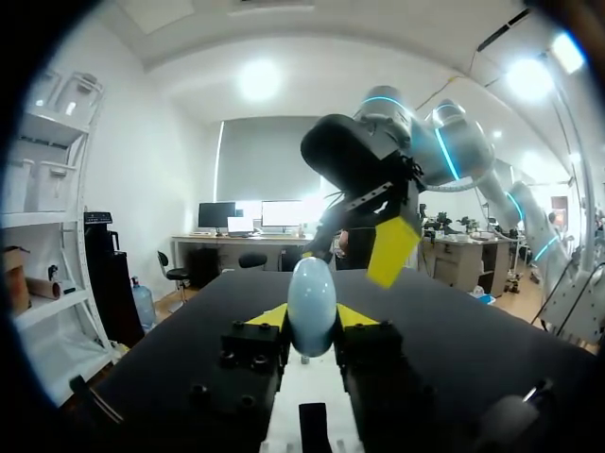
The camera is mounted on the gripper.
Please give distance of the spot at (x=222, y=152) from the case @ (x=310, y=304). No need to be exact. Tell me briefly.
Roughly 3.1 metres.
depth of the spot at (x=306, y=268)
No need to be exact. Tell me briefly.
Somewhere near 0.1 metres.
From where this photo was taken, how far away is the spot at (x=145, y=264)? No need to be exact. Answer in a sentence.
It's roughly 1.5 metres from the lens.
